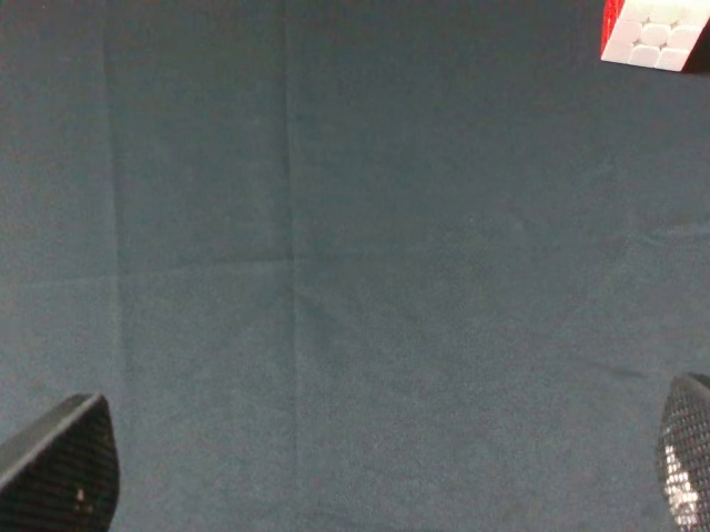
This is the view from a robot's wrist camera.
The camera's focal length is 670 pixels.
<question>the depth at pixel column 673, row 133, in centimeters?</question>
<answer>45.0cm</answer>
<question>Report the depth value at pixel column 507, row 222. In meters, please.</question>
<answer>0.421m</answer>
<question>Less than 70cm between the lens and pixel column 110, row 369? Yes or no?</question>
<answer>yes</answer>
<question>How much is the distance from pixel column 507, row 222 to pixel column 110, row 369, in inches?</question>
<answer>9.9in</answer>
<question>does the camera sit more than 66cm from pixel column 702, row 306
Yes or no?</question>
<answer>no</answer>
